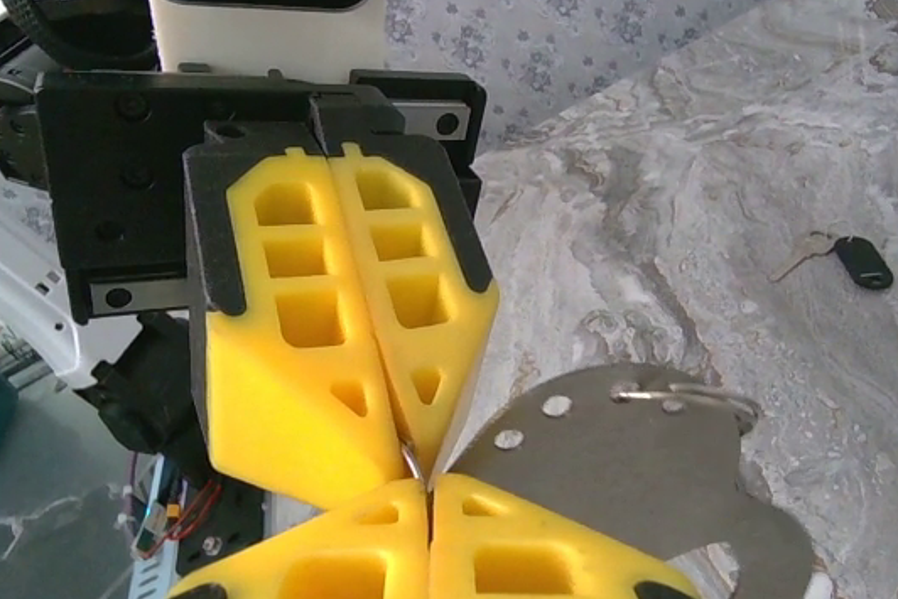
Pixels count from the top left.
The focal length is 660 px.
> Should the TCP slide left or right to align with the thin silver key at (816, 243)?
I'd say right.
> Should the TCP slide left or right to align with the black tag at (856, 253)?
I'd say right.
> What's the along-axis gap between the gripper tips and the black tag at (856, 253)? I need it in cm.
30.8 centimeters along the approach axis.
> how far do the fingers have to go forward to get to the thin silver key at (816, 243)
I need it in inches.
13.2 inches forward.
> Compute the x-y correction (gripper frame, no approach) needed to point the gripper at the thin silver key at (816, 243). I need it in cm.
Shift 26.6 centimeters right and 10.5 centimeters down.
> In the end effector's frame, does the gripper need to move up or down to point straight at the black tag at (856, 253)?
It's down.
